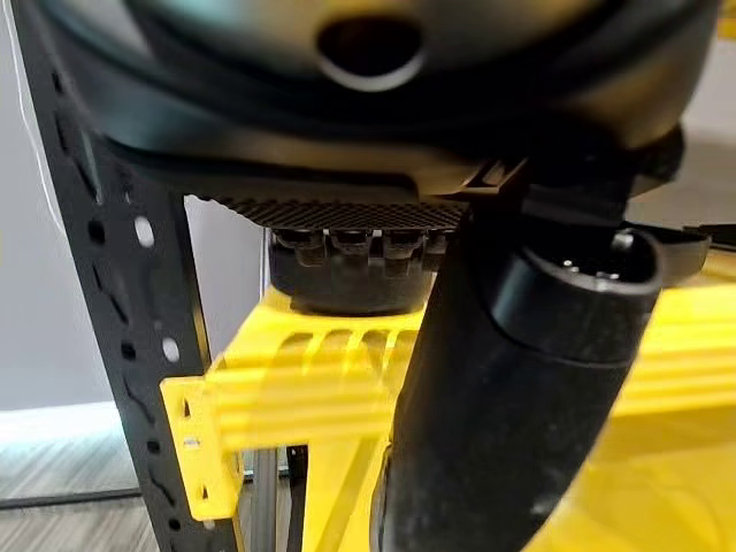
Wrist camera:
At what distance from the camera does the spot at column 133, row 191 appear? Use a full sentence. The distance between the lens and the spot at column 133, row 191 is 0.19 meters.
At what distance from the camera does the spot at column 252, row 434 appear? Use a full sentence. The distance between the lens and the spot at column 252, row 434 is 0.22 meters.
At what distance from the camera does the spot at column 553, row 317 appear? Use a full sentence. The distance between the lens and the spot at column 553, row 317 is 0.06 meters.
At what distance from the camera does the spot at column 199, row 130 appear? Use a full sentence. The distance between the lens and the spot at column 199, row 130 is 0.05 meters.
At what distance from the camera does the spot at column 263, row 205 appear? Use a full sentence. The distance between the lens and the spot at column 263, row 205 is 0.08 meters.
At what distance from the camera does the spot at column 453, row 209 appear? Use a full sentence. The distance between the lens and the spot at column 453, row 209 is 0.07 meters.
